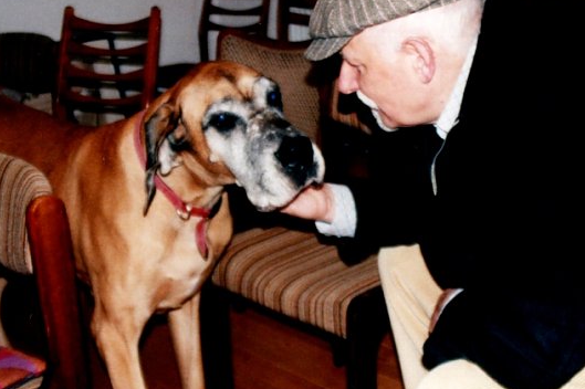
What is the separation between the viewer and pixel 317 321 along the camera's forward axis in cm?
180

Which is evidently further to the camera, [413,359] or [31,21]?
[31,21]

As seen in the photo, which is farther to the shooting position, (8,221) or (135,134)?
(135,134)

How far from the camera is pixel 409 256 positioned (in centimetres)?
170

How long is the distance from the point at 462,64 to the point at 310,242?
888 millimetres

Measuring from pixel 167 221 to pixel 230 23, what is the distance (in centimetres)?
428

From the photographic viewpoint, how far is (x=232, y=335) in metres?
2.88

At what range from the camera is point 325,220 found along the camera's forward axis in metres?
1.75

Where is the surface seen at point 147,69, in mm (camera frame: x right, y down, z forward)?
(-645, -561, 3230)

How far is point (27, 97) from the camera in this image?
425cm

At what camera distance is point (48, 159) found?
2.24 metres

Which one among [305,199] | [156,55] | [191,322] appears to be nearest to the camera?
[305,199]

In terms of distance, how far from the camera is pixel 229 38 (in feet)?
8.56

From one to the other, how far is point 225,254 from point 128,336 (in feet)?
1.18

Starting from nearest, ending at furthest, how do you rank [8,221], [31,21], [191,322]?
[8,221] < [191,322] < [31,21]

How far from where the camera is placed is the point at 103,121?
4.82 metres

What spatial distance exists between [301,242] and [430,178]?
0.58 metres

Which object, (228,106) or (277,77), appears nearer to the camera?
(228,106)

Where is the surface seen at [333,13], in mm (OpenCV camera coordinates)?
(81, -356, 1395)

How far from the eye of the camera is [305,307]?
1814 millimetres

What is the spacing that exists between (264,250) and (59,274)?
831 millimetres

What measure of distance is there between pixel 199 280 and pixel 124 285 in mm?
200

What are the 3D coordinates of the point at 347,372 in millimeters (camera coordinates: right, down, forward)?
(136, 440, 1728)
